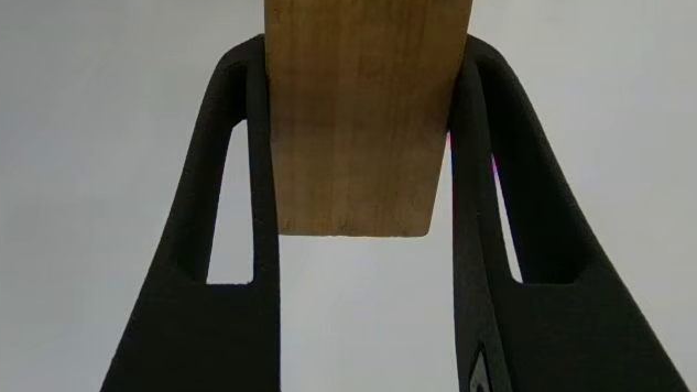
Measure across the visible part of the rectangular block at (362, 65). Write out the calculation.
True span ~ 3.3 cm
Edges: (267, 64), (457, 67)
Apparent span = sqrt((457 - 267)**2 + (67 - 64)**2) = 190 px
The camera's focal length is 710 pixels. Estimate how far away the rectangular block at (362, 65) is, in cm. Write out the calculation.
Depth = focal length * true span / apparent span = 710 * 3.3 / 190 = 12.3 cm
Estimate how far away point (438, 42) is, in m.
0.122
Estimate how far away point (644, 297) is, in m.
0.341
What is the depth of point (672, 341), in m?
0.359
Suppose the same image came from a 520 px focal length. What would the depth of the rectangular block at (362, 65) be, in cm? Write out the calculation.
Depth = focal length * true span / apparent span = 520 * 3.3 / 190 = 9.0 cm
